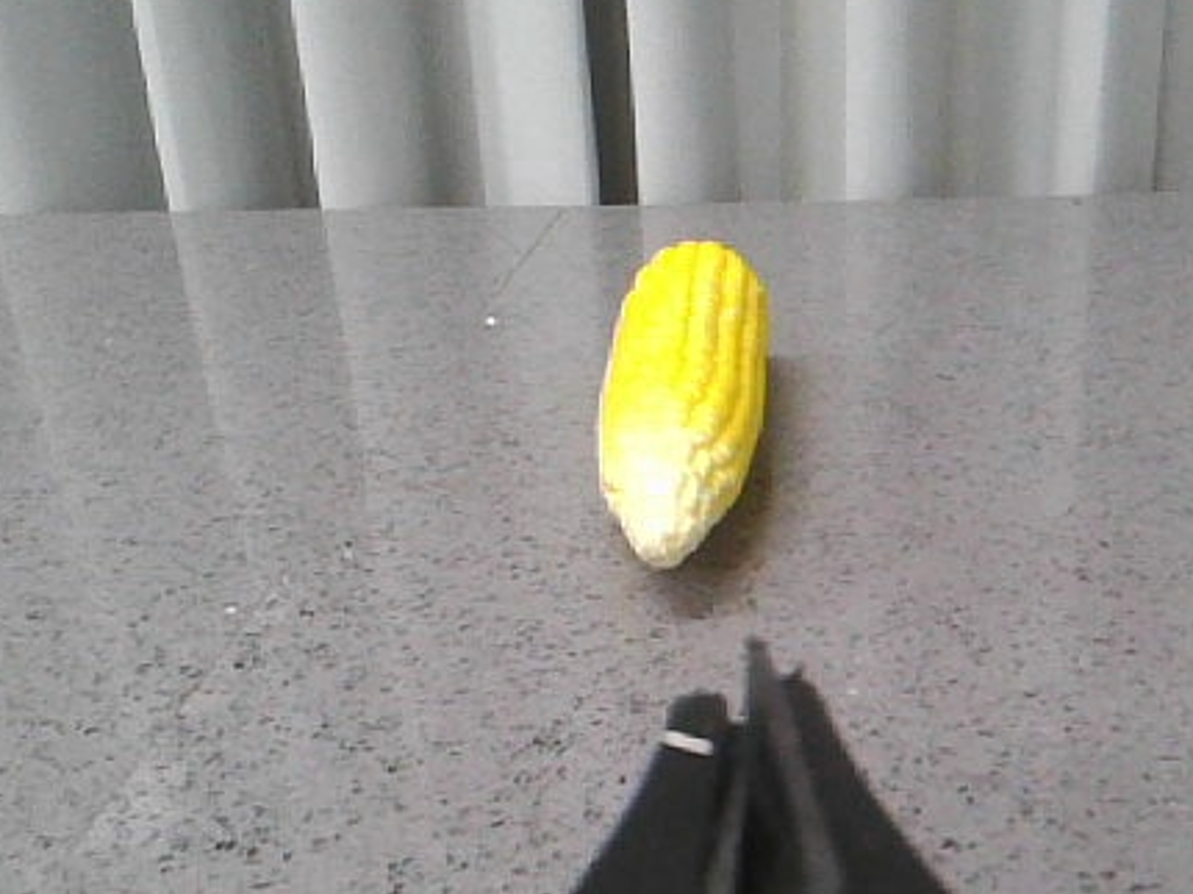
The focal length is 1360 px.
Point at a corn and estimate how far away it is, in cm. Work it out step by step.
Pixel: (683, 395)
Edge pixels: (600, 401), (761, 409)
Apparent size = √((761 - 600)² + (409 - 401)²) = 161 px
Real size ≈ 4.4 cm
Distance = focal length × real size / apparent size = 1360 × 4.4 / 161 = 37.2 cm
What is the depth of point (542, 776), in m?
0.276
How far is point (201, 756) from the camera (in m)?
0.287
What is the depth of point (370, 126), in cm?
73.9
